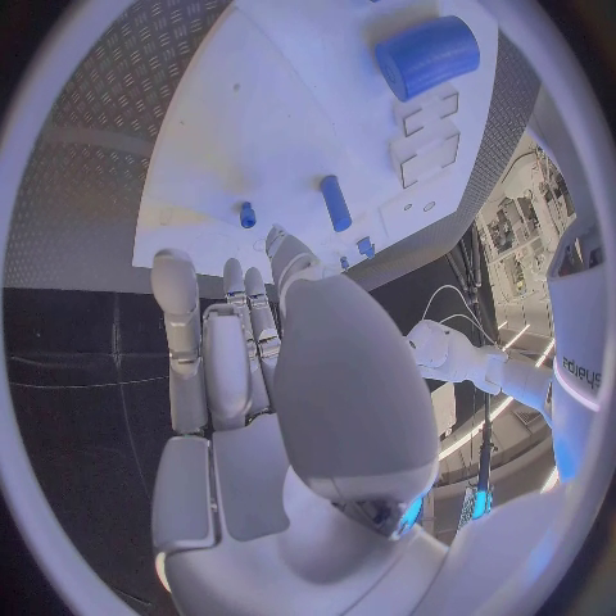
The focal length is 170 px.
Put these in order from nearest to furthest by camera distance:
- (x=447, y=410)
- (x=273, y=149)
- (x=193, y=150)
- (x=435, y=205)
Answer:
(x=193, y=150) → (x=273, y=149) → (x=435, y=205) → (x=447, y=410)

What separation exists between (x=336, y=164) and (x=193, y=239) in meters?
0.16

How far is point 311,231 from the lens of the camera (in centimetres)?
22.5

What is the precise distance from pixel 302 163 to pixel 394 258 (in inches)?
16.35

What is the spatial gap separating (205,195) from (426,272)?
83.4 cm

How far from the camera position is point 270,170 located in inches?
4.99

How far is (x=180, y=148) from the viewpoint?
82 mm

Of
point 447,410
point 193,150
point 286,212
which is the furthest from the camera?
point 447,410

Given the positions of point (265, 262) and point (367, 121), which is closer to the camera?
point (367, 121)

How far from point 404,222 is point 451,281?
0.62 meters

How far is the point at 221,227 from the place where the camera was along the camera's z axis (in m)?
0.17

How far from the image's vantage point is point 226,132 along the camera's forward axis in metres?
0.09

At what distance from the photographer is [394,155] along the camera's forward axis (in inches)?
4.88

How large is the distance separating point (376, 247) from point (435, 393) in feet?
3.52

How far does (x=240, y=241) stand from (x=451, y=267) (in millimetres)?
831

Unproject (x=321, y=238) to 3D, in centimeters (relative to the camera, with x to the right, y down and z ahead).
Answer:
(2.9, -8.2, 24.8)

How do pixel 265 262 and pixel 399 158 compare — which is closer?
pixel 399 158

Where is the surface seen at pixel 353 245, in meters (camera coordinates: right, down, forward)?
(0.092, -0.088, 0.293)

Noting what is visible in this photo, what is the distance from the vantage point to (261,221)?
18.1 centimetres

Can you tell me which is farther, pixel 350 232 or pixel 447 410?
pixel 447 410

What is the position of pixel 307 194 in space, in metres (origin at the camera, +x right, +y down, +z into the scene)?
(0.006, -0.093, 0.163)

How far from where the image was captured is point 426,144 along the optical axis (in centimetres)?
10.6

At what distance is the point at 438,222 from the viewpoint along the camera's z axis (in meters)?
0.29
